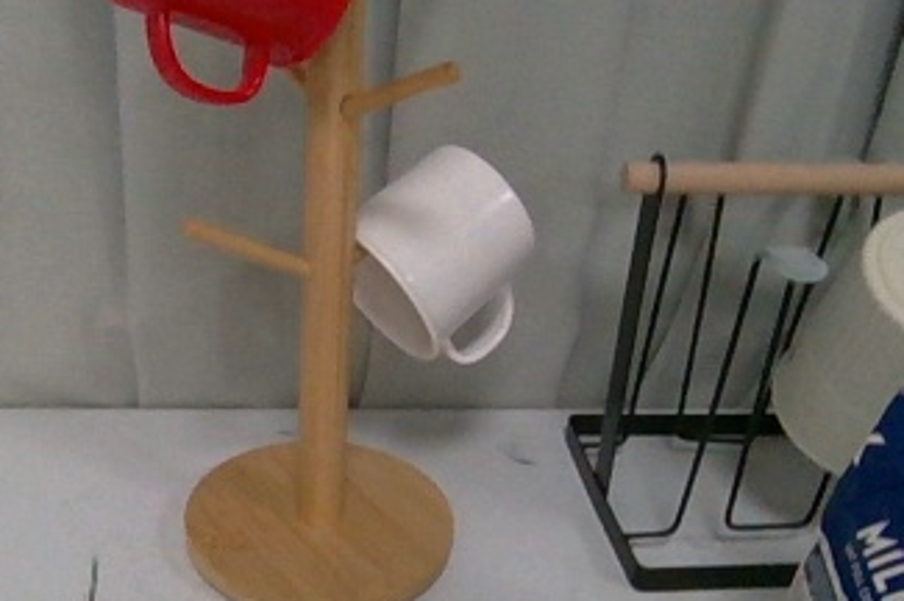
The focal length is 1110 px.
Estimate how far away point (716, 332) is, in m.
0.58
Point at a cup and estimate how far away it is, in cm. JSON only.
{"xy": [443, 237], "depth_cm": 45.5}
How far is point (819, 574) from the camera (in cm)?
35.6
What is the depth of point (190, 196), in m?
0.53
